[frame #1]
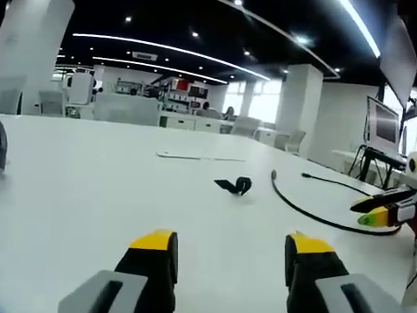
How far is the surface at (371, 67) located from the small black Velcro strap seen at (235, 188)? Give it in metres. Around 4.61 meters.
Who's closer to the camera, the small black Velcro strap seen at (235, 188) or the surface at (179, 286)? The surface at (179, 286) is nearer the lens.
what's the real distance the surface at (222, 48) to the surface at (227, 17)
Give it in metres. They're about 1.54 meters apart.
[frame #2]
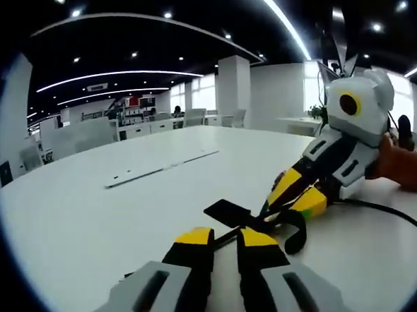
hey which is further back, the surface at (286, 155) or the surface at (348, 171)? The surface at (286, 155), I'd say.
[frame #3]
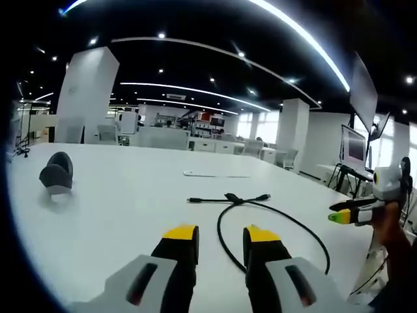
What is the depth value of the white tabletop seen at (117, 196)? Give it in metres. Maybe 0.27 meters.
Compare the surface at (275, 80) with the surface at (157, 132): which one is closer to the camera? It looks like the surface at (157, 132) is nearer.
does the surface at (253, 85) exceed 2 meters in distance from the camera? Yes.
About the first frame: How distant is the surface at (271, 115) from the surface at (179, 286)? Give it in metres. About 5.93 meters apart.
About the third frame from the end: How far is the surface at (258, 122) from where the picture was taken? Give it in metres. 2.87 meters from the camera.
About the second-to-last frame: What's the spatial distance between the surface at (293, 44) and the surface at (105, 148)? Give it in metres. Approximately 4.38 meters.
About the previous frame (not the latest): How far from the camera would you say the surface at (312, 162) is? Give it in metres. Maybe 0.13 meters.
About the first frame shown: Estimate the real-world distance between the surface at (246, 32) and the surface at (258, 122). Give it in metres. My estimate is 2.17 meters.
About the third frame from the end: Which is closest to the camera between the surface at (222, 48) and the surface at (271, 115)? The surface at (222, 48), it seems.
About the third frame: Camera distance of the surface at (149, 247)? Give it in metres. It's roughly 0.16 meters from the lens.
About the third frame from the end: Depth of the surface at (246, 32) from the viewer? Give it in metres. Roughly 3.26 meters.
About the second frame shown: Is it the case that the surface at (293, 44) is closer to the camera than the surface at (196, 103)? Yes.
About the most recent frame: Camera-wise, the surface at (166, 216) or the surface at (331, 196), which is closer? The surface at (166, 216), I think.
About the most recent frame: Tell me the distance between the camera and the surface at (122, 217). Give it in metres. It's 0.21 meters away.
